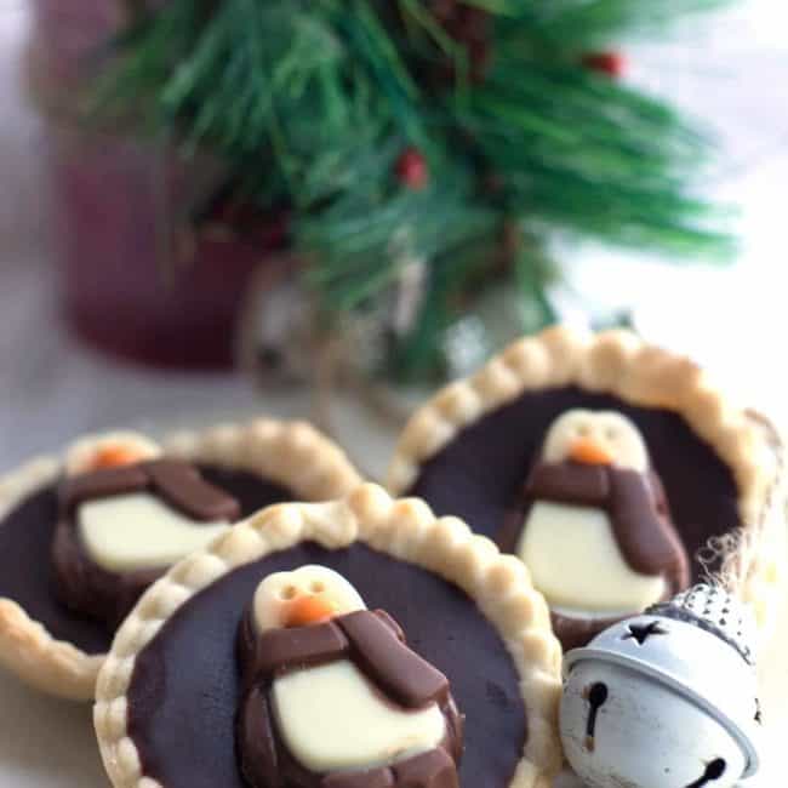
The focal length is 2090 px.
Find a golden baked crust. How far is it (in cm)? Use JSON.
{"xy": [388, 538], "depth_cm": 35.3}
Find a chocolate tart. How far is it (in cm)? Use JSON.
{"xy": [392, 575], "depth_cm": 35.0}
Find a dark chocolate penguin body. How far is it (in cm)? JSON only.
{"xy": [376, 668], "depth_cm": 32.4}
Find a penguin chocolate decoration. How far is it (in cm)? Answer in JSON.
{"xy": [595, 523], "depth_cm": 36.7}
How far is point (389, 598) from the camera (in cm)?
34.7
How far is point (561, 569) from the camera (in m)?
0.361
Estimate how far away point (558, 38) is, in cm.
45.0
